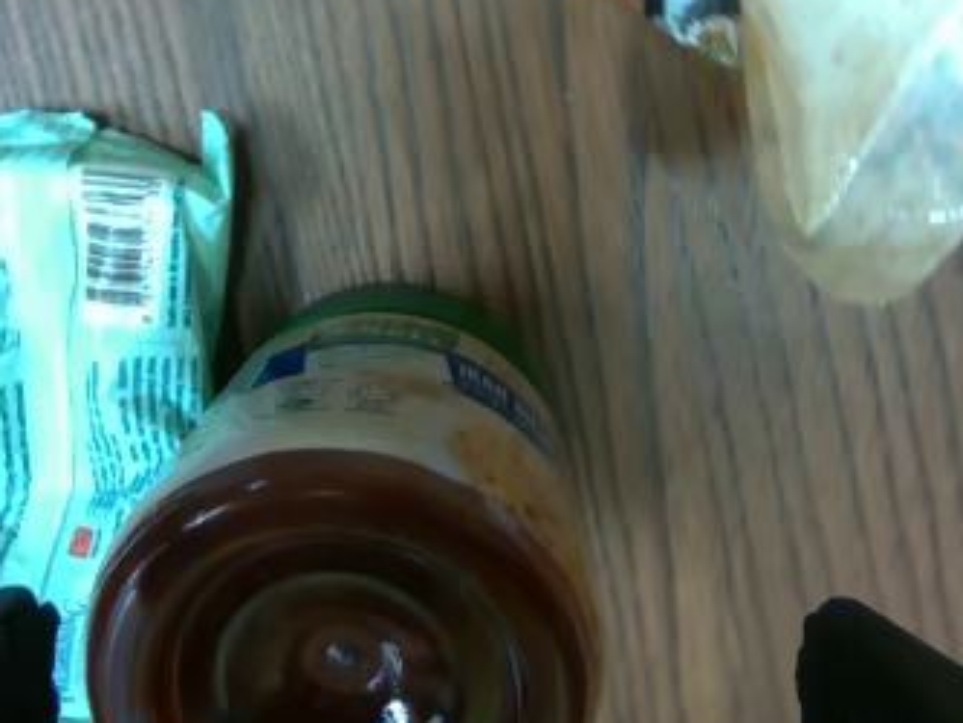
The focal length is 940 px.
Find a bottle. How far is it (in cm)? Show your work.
Location: (348, 634)
Edge pixels: (111, 556), (579, 556)
Apparent size = 579 - 111 = 468 px
Real size: about 5.7 cm
Distance = focal length * real size / apparent size = 940 * 5.7 / 468 = 11.4 cm
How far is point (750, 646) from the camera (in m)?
0.206
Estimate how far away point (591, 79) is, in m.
0.178
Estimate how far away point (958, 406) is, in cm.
19.1
